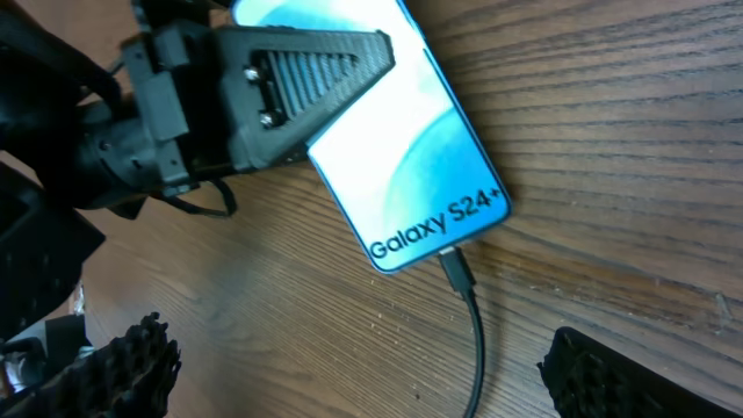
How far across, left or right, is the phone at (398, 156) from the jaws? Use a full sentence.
The side offset from the fingertips to the phone works out to 14 mm to the right.
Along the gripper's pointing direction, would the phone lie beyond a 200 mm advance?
no
